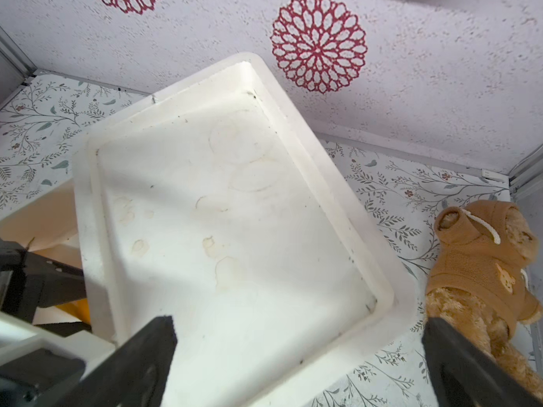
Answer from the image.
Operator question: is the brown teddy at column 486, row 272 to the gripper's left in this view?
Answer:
no
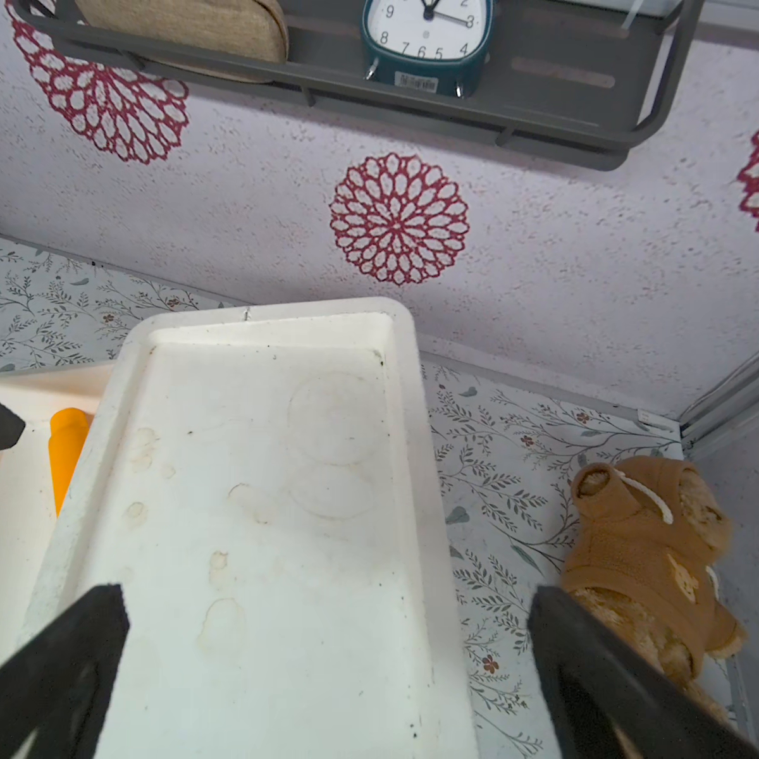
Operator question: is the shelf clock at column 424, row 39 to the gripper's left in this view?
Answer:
no
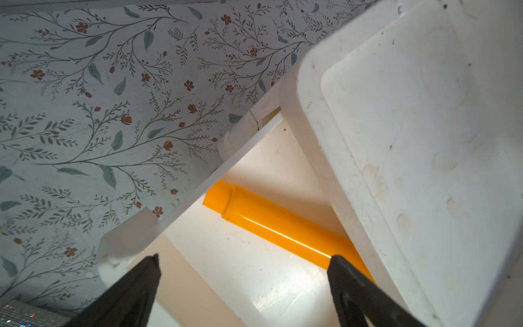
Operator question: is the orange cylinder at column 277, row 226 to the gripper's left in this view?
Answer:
no
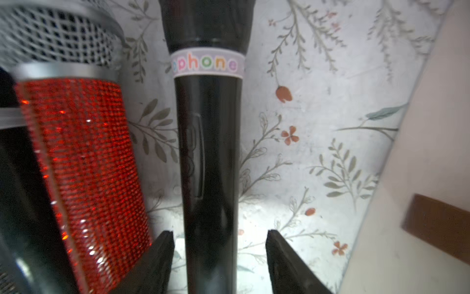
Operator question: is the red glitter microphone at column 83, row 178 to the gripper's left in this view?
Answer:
yes
